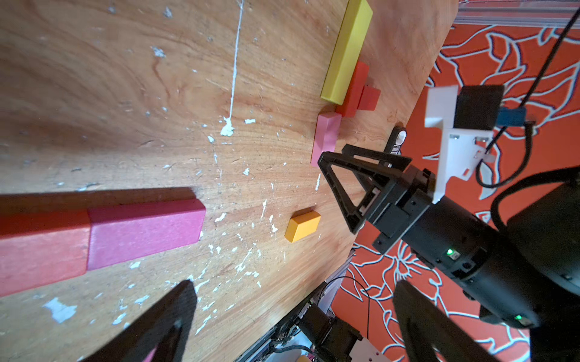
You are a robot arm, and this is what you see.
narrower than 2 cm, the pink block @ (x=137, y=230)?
no
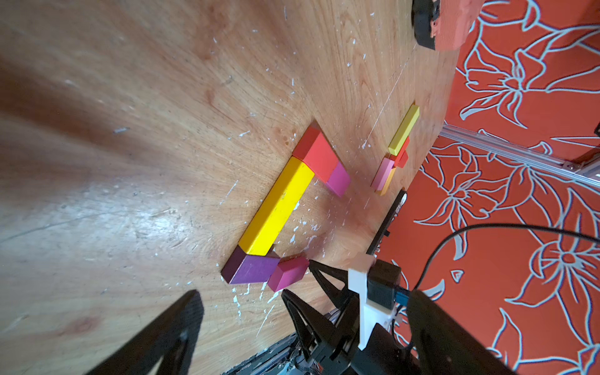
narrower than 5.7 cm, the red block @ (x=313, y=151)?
yes
